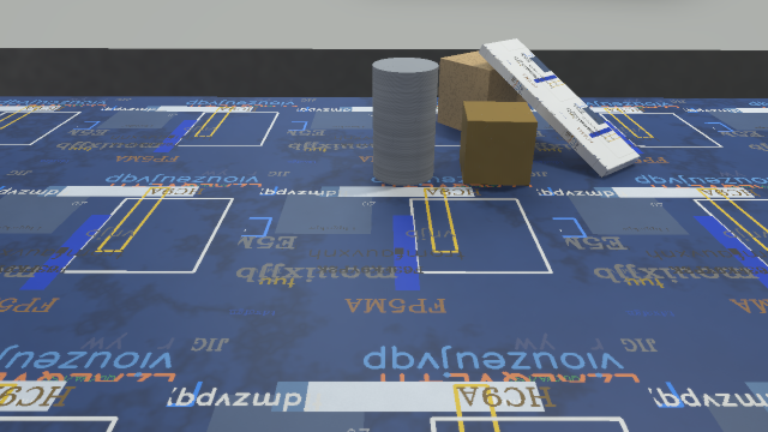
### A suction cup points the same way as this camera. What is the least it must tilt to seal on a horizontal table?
63°

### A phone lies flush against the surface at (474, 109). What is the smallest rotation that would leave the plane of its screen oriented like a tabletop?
0°

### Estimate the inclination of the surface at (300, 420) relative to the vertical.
90°

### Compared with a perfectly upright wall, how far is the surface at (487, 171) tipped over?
0°

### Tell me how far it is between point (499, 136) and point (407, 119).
67 mm

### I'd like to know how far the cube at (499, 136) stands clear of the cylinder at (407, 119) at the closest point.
22 mm

